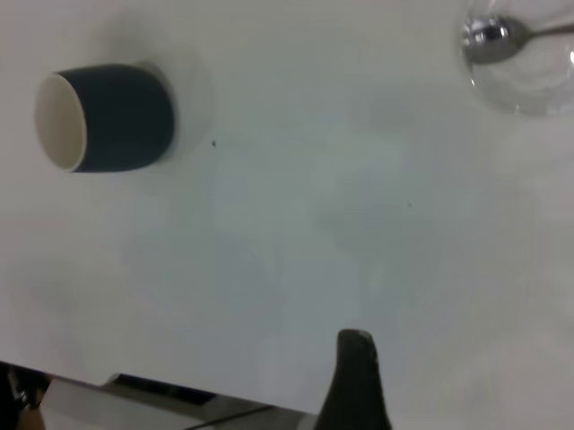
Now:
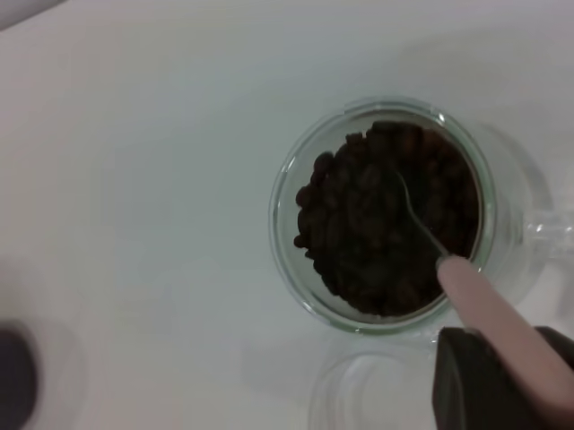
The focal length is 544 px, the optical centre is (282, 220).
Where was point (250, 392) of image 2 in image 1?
[359, 41]
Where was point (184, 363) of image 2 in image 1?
[296, 39]
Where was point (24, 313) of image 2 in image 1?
[147, 50]
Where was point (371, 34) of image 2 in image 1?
out of view
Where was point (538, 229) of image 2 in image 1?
out of view
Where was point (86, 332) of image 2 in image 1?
[205, 46]
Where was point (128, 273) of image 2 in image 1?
out of view
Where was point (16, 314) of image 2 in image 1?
[141, 55]
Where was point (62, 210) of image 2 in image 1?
out of view
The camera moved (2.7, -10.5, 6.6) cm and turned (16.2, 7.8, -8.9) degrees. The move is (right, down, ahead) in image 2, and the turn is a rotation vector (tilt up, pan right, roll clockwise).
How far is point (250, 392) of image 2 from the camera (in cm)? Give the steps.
In image 1: (359, 41)
Lens distortion: small
Corrected for the turn = (359, 41) rotated by (-16.2, -7.8, 8.9) degrees = (296, 209)
Parallax in y = 209 − 392 = -183 px
Pixels from centre = 209 − 220 = -11 px
Depth = (focal length × move down − pixels from centre × move ahead) ÷ parallax = (544 × (-10.5) − (-11) × 6.6) ÷ (-183) = (-5712 − (-72.6)) ÷ (-183) = -5639.4 ÷ (-183) = 30.8 cm
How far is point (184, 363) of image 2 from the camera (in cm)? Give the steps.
In image 1: (296, 39)
Lens distortion: small
Corrected for the turn = (296, 39) rotated by (-16.2, -7.8, 8.9) degrees = (238, 197)
Parallax in y = 197 − 363 = -166 px
Pixels from centre = 197 − 220 = -23 px
Depth = (focal length × move down − pixels from centre × move ahead) ÷ parallax = (544 × (-10.5) − (-23) × 6.6) ÷ (-166) = (-5712 − (-151.8)) ÷ (-166) = -5560.2 ÷ (-166) = 33.5 cm
